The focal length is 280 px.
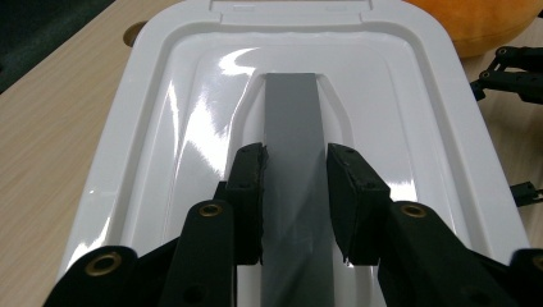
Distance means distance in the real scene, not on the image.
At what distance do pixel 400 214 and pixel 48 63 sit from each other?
44.2 centimetres

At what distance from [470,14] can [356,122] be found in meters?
0.177

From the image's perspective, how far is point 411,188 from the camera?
142 millimetres

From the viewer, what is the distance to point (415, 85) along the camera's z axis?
0.593 feet

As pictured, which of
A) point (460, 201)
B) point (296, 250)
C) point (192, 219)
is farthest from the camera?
point (460, 201)

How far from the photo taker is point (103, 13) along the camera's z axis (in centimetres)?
38.7

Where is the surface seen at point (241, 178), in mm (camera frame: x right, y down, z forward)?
(-9, 7, 83)

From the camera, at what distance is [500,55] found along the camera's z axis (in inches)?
9.28

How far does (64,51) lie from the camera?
1.172ft

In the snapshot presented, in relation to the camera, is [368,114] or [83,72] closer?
[368,114]

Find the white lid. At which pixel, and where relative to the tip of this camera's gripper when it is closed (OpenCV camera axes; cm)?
[211,96], offset (-4.8, -4.5, 6.7)

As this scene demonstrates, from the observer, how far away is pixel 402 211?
72mm

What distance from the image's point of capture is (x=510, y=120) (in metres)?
0.270

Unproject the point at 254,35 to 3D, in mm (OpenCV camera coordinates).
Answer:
(-13, -86, 202)

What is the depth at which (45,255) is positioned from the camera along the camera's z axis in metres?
0.244

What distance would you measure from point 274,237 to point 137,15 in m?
0.405

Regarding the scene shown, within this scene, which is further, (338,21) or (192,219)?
(338,21)

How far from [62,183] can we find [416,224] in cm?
32.1
